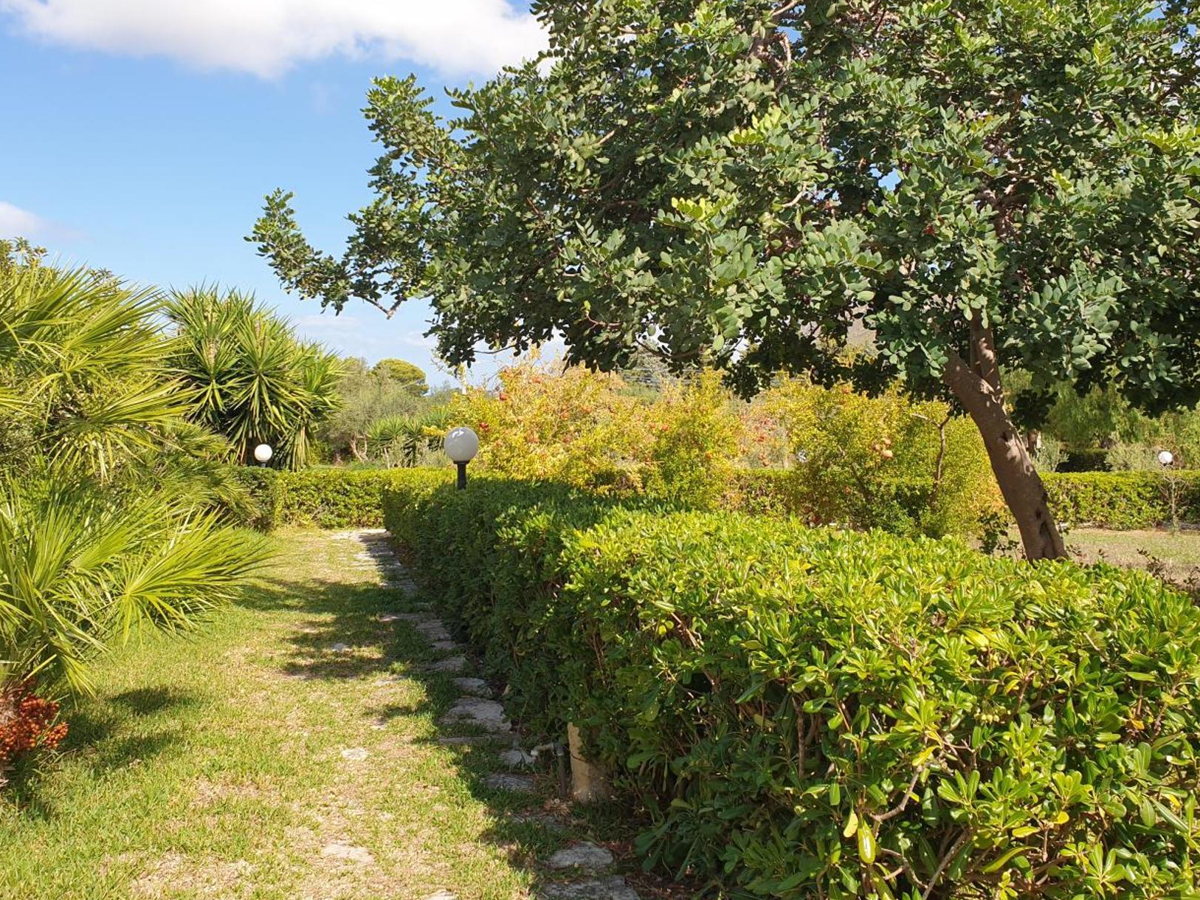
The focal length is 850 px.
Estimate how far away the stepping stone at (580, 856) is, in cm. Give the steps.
Edges: (548, 858), (614, 860)
Actual size ≈ 28.1 cm
Size in the image = √((614 − 548)² + (860 − 858)²) = 66 px
Distance from the camera = focal length × actual size ÷ size in the image = 850 × 28.1 ÷ 66 = 361.9 cm
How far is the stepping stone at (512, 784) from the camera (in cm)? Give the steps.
Edges: (483, 780), (534, 786)
Actual size ≈ 27.5 cm
Size in the image = √((534 − 483)² + (786 − 780)²) = 51 px
Distance from the camera = focal length × actual size ÷ size in the image = 850 × 27.5 ÷ 51 = 458.3 cm
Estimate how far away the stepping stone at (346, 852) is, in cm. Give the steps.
Edges: (321, 850), (372, 858)
Actual size ≈ 22.9 cm
Size in the image = √((372 − 321)² + (858 − 850)²) = 52 px
Distance from the camera = focal length × actual size ÷ size in the image = 850 × 22.9 ÷ 52 = 374.3 cm
